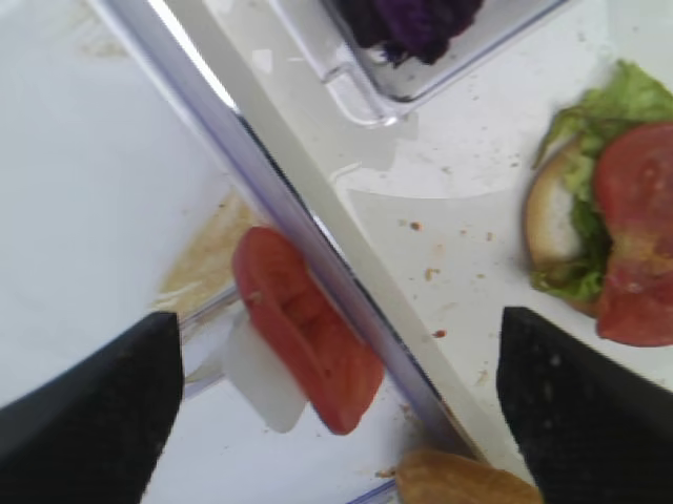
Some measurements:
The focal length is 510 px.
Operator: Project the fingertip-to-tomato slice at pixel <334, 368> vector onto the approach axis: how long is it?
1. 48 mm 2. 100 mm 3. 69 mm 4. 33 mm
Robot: 1
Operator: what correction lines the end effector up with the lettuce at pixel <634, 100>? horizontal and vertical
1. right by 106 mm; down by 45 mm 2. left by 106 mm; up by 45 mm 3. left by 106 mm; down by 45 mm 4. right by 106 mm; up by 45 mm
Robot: 4
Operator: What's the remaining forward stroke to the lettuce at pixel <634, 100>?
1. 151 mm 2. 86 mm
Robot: 2
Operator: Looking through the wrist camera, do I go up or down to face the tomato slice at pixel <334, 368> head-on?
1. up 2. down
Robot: 2
